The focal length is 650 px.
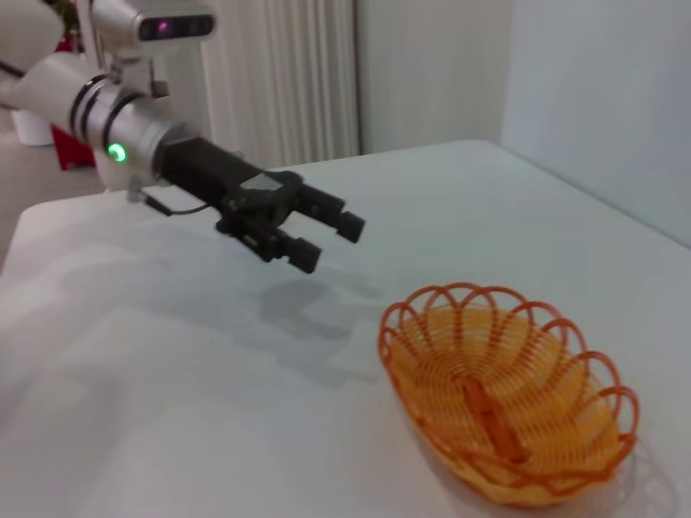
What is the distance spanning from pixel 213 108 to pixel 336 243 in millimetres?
1154

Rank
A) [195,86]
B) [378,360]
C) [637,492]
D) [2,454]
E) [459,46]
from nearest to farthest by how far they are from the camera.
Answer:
[637,492]
[2,454]
[378,360]
[459,46]
[195,86]

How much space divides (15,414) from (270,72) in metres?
1.365

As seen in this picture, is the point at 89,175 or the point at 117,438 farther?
the point at 89,175

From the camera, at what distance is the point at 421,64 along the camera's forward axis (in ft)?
4.451

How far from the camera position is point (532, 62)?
78.3cm

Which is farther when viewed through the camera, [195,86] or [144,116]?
[195,86]

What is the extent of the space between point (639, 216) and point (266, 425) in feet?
1.457

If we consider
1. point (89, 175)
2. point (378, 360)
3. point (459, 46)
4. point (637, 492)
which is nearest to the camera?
point (637, 492)

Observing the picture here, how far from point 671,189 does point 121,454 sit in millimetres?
519

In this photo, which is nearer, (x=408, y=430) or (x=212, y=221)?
(x=408, y=430)

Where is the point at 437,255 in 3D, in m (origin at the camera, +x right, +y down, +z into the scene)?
(0.079, -0.005, 0.605)

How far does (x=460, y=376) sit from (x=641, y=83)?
370 millimetres

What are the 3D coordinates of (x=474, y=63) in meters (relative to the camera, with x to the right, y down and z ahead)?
(0.212, -0.342, 1.140)

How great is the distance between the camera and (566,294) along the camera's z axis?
536mm

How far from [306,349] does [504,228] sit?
0.268m

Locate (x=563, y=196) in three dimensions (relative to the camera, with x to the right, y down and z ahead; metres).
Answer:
(0.229, -0.069, 0.716)

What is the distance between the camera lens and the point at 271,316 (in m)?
0.525

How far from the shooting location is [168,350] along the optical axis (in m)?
0.490

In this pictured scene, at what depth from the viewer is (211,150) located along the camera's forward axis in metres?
0.481

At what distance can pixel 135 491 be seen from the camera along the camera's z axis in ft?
1.215

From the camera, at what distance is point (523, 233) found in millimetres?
639

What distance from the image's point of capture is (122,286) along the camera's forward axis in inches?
22.80
